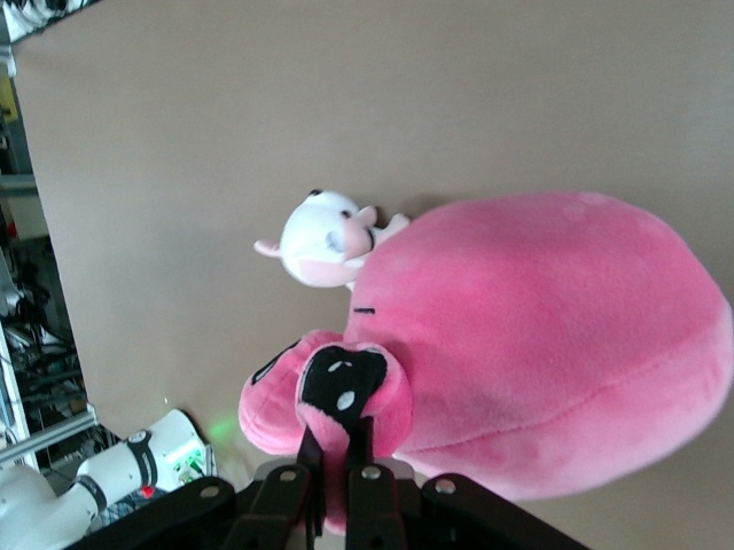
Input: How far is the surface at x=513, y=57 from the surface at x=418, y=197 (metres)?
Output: 0.192 metres
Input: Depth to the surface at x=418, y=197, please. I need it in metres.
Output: 0.576 metres
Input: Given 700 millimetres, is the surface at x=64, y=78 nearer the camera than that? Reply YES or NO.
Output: NO
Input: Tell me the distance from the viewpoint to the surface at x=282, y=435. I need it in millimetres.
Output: 149 millimetres
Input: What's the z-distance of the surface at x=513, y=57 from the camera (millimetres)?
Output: 470 millimetres
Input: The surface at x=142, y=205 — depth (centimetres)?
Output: 100.4 centimetres
